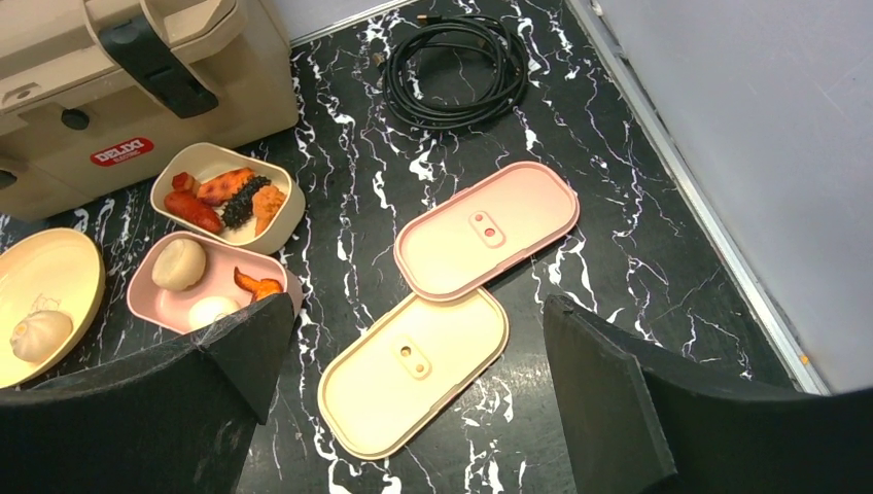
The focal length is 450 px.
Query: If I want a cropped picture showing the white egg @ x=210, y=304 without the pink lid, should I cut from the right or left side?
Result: right
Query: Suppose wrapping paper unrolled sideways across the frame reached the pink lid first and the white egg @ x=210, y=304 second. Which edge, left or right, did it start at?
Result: right
